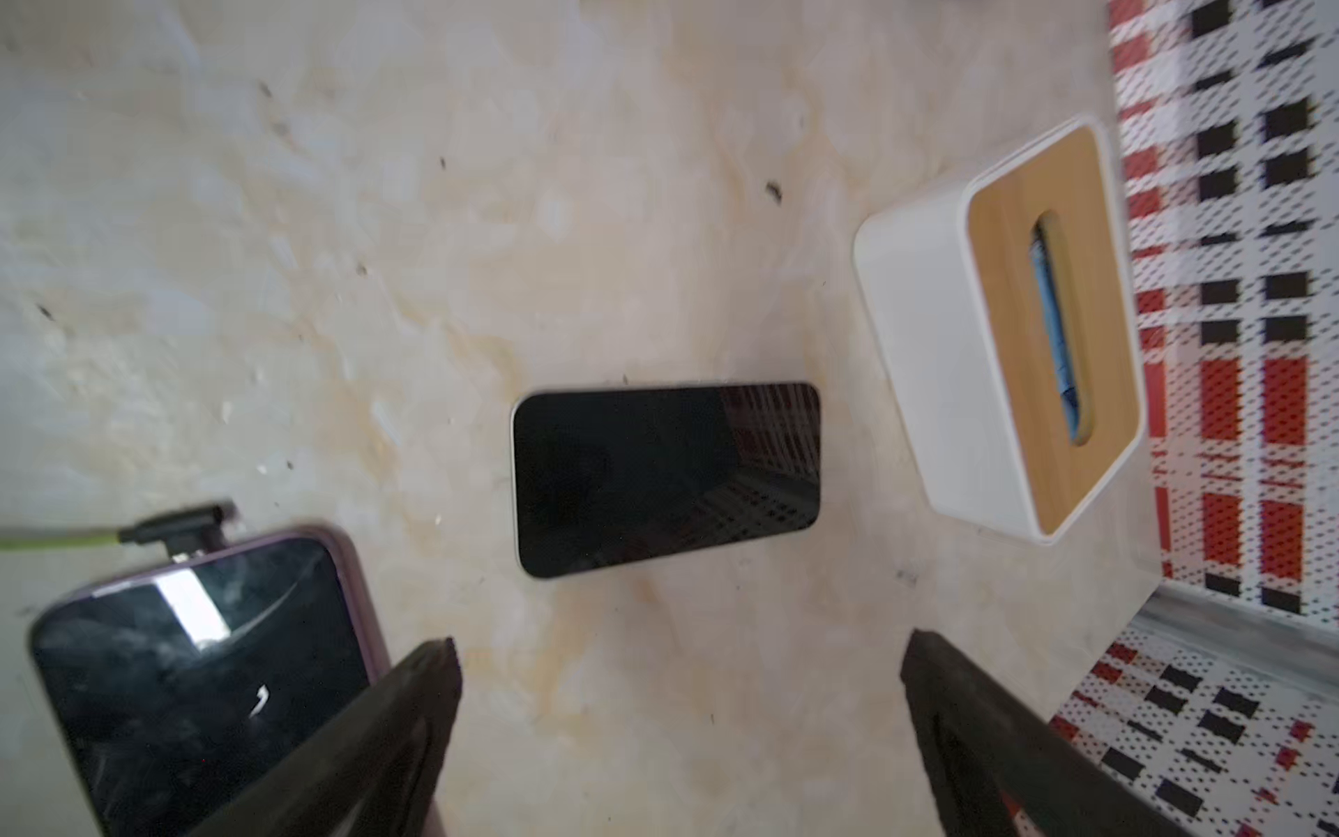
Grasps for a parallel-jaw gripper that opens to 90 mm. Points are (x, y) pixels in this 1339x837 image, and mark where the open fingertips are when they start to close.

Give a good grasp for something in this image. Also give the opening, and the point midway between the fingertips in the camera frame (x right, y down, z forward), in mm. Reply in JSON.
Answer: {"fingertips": [[720, 561], [734, 370]], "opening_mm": 87, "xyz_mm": [26, 25, 228]}

